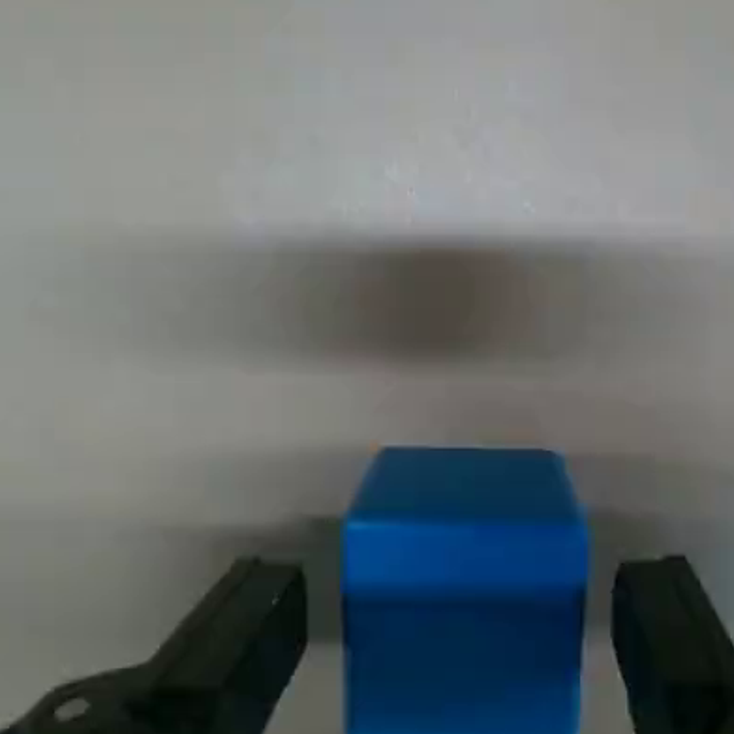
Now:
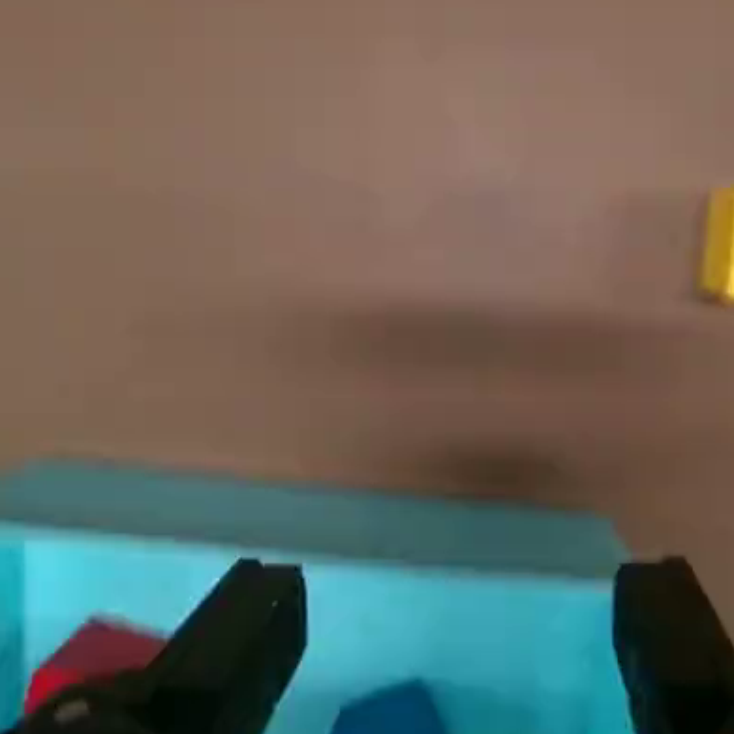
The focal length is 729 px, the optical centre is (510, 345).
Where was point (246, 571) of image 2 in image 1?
on the gripper
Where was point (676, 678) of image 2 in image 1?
on the gripper
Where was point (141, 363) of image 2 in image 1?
out of view
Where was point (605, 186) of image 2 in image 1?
out of view
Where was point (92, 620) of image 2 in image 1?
out of view
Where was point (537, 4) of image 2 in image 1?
out of view
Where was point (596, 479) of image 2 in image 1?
out of view
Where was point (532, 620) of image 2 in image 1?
out of view
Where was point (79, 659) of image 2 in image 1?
out of view
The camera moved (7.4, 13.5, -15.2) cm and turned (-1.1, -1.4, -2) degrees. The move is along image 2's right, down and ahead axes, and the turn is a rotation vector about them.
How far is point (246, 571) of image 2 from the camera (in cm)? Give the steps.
Same point in image 1: it moves with the camera, so can't triangulate
Depth ≈ 13.0 cm
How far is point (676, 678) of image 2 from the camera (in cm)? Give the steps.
Same point in image 1: it moves with the camera, so can't triangulate
Depth ≈ 9.8 cm
